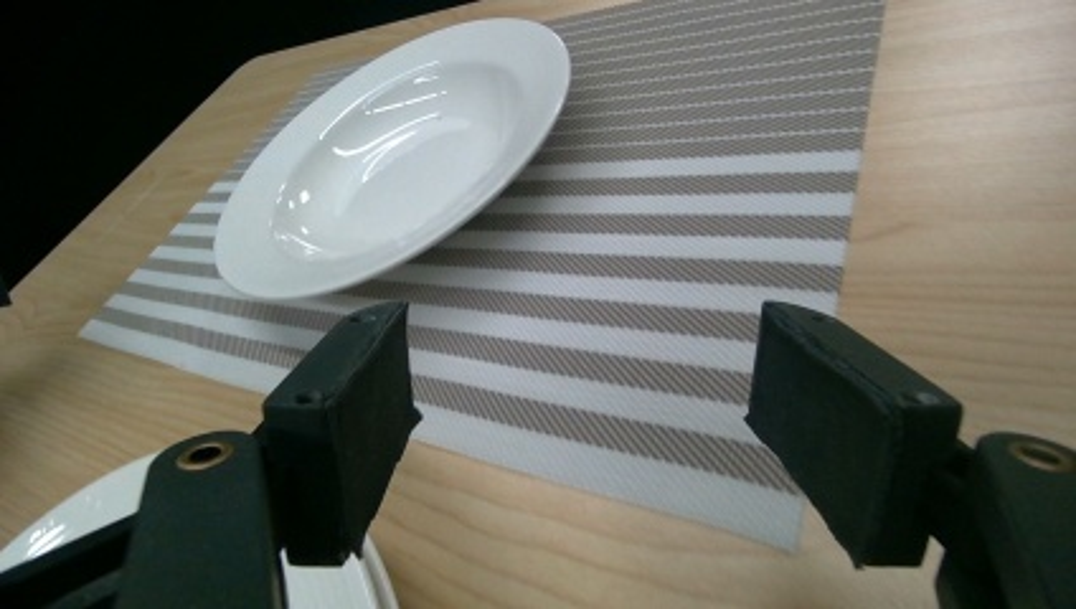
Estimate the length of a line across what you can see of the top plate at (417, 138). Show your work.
True span ≈ 20.2 cm
Edge pixels: (223, 277), (560, 41)
Apparent span = √((560 − 223)² + (277 − 41)²) = 411 px
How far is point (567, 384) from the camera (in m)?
0.20
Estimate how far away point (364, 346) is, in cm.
8.1
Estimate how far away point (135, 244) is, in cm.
43.2
